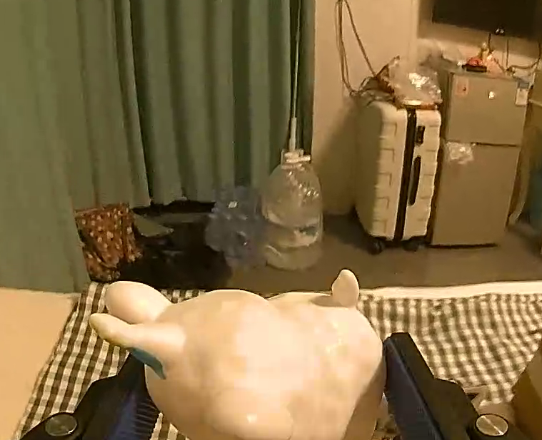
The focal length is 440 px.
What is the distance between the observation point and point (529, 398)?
0.363 m

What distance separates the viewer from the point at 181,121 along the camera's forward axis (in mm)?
2077

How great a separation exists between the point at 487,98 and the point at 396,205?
60.6 centimetres

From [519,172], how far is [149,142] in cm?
190.0

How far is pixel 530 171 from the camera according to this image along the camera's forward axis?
200.6 cm

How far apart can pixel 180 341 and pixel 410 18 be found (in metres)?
2.102

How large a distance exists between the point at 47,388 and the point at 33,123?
37.17 inches

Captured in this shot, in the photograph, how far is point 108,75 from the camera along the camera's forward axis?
1815mm

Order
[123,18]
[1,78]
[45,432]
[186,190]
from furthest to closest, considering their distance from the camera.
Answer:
[186,190] > [123,18] > [1,78] > [45,432]

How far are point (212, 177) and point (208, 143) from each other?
178 millimetres

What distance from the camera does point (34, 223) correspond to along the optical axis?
115.2 cm

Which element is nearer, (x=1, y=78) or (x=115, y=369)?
(x=115, y=369)

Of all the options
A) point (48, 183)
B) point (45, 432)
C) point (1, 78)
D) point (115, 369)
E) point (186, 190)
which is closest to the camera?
point (45, 432)

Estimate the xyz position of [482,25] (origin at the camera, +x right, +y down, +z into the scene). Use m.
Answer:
(1.001, -0.931, 1.773)

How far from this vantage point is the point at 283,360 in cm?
9.0

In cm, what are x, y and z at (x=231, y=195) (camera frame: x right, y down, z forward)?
(-18.1, -11.3, 199.0)

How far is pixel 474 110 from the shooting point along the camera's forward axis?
1639 millimetres

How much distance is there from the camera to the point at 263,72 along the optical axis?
199.3 centimetres

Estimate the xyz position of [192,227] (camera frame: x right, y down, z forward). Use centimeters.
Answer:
(-35.1, 3.2, 195.2)

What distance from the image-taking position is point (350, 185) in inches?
85.76

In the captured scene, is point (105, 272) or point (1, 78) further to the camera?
point (105, 272)

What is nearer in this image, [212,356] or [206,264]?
[212,356]

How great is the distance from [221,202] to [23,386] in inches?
59.13
